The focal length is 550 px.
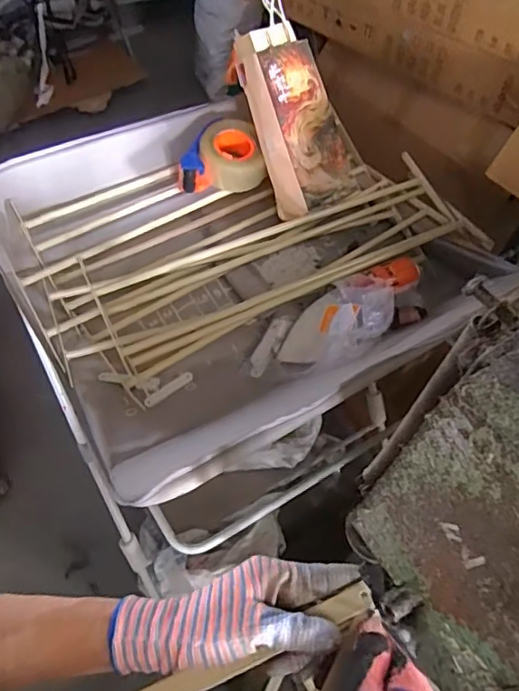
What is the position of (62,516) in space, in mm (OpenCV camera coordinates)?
(-796, 693, 2172)

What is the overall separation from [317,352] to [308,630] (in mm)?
558

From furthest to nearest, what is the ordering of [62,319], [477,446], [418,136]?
[418,136], [62,319], [477,446]

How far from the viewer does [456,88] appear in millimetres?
1250

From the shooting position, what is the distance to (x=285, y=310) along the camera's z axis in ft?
3.241

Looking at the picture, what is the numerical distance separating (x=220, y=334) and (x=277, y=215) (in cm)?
32.1

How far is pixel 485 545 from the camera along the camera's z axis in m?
0.175

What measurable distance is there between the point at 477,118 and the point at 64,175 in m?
0.917

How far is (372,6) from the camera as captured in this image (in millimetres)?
1270

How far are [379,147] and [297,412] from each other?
1137 millimetres

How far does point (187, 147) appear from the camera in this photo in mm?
1064

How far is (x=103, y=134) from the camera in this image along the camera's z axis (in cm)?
102.8

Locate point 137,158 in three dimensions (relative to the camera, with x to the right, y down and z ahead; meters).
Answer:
(-0.240, -0.367, 1.056)

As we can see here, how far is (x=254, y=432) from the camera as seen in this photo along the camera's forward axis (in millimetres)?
668

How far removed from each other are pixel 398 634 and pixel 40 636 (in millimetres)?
236

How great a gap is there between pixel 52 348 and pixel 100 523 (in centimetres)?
150.0

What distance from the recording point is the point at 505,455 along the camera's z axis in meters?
0.152

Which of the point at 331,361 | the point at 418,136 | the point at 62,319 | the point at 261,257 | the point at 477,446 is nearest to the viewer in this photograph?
the point at 477,446

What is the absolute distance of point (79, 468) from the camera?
2396 millimetres

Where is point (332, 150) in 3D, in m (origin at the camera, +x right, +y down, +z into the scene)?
(0.137, -0.366, 1.034)

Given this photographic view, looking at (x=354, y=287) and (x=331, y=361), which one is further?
(x=354, y=287)

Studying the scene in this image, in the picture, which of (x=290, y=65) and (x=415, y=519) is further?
(x=290, y=65)
